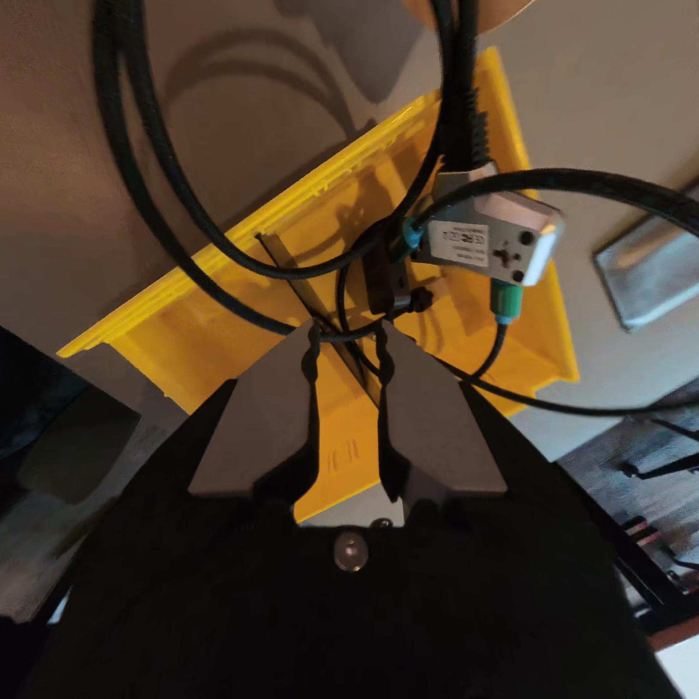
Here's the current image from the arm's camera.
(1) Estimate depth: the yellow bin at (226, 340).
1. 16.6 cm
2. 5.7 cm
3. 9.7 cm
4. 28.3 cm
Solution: 4. 28.3 cm
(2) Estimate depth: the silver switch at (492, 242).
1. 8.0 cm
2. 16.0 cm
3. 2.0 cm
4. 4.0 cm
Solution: 2. 16.0 cm
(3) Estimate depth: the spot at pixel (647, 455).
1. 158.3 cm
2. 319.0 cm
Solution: 1. 158.3 cm
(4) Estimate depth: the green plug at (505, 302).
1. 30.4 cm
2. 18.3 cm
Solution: 2. 18.3 cm
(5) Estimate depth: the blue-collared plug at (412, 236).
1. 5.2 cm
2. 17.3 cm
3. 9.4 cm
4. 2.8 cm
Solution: 2. 17.3 cm
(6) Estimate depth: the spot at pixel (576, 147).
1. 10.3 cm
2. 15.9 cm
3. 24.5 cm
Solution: 3. 24.5 cm
